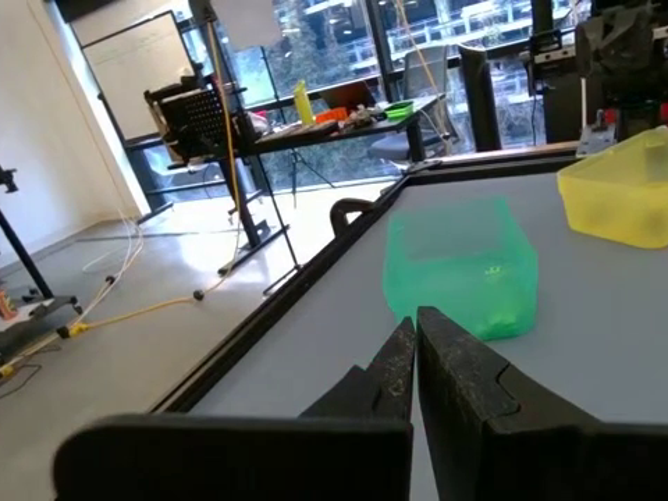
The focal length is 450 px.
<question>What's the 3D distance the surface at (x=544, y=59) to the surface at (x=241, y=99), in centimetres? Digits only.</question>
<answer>209.4</answer>
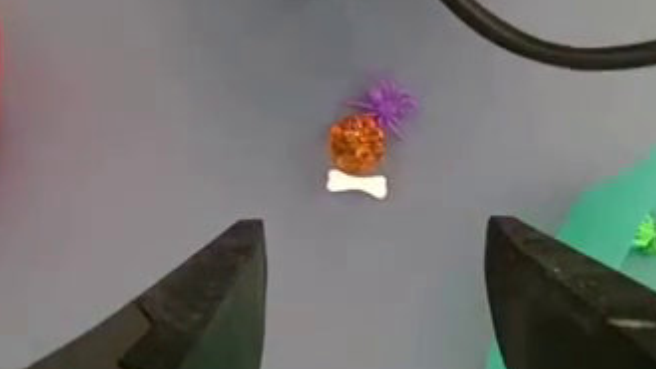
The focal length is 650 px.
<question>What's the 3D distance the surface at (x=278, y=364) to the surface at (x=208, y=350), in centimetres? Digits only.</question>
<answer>17.9</answer>
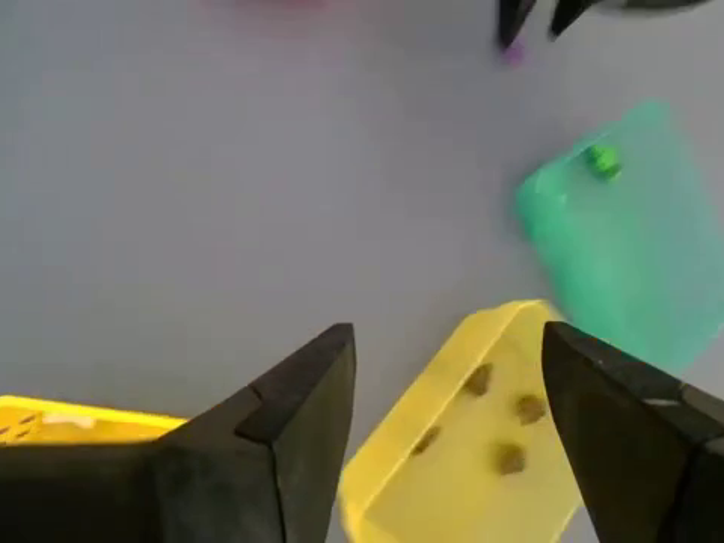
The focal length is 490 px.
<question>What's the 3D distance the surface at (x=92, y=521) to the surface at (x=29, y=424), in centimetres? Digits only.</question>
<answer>27.3</answer>
